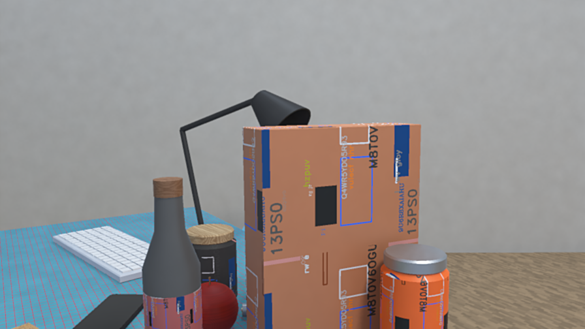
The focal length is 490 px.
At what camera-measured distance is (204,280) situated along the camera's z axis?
2.387 ft

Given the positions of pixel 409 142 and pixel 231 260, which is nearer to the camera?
pixel 409 142

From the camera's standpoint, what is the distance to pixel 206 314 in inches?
24.34

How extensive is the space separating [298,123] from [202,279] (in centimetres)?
34.3

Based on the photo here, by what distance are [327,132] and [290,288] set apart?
0.541ft

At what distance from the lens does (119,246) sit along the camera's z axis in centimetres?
100.7

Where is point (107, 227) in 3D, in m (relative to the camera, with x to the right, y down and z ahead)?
(-0.441, 0.150, 1.163)

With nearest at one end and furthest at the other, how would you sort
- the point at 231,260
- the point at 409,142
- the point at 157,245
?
the point at 157,245, the point at 409,142, the point at 231,260

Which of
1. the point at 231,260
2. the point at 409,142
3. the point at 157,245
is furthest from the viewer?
the point at 231,260

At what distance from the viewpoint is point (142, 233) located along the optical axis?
117.2 centimetres

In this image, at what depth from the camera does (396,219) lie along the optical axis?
55.2cm

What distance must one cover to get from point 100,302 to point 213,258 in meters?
0.202

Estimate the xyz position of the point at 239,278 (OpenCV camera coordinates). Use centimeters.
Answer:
(-9.3, 20.2, 86.5)

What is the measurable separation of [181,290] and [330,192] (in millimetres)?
182

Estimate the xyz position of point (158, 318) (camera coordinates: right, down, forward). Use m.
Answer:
(-0.135, 0.156, 0.493)

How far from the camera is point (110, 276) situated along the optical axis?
0.875m

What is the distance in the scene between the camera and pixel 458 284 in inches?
101.96

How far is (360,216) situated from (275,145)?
129 mm

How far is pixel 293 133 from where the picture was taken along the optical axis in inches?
19.16

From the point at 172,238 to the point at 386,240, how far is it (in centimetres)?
23.4

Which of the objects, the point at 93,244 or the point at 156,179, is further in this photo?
the point at 93,244

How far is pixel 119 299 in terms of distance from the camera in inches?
29.68
